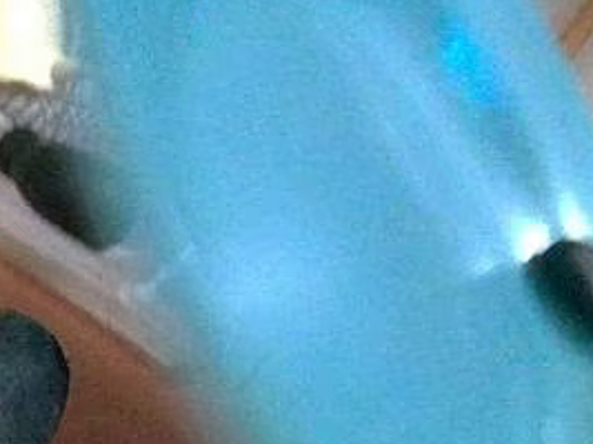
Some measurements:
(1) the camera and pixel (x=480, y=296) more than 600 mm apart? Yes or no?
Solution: No.
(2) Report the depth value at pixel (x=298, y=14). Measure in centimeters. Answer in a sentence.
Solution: Looking through the camera, pixel (x=298, y=14) is about 21.0 cm away.
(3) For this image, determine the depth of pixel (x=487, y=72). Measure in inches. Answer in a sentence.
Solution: The distance from the camera to pixel (x=487, y=72) is 9.9 in.
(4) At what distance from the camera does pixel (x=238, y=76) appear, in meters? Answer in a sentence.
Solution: Pixel (x=238, y=76) has a depth from the camera of 0.185 m.
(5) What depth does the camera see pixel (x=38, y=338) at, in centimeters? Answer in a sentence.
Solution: The estimated depth of pixel (x=38, y=338) from the camera is 9.5 cm.
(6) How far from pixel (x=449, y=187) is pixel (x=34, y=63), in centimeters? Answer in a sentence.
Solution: Measured point to point, pixel (x=34, y=63) and pixel (x=449, y=187) are 34.6 cm apart.
